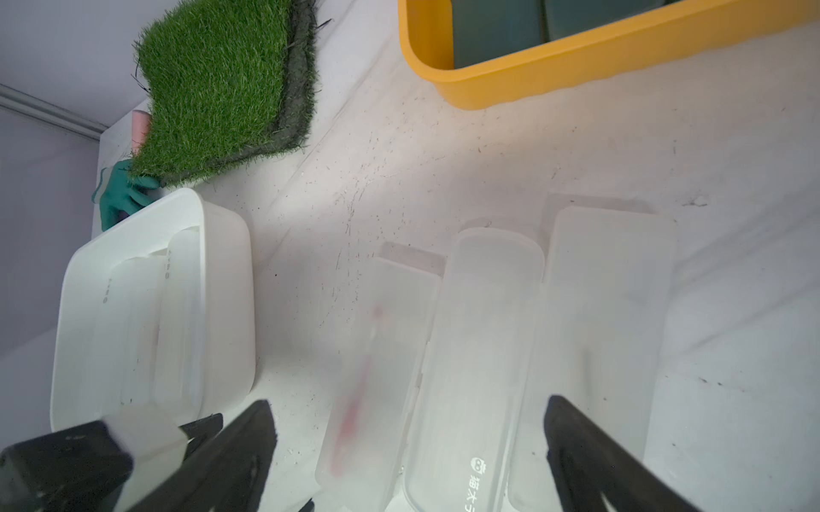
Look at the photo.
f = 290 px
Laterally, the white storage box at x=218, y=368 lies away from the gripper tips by 19 cm left.
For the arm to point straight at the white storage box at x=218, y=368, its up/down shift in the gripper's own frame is 14 cm down.
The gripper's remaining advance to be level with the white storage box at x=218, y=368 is 14 cm.
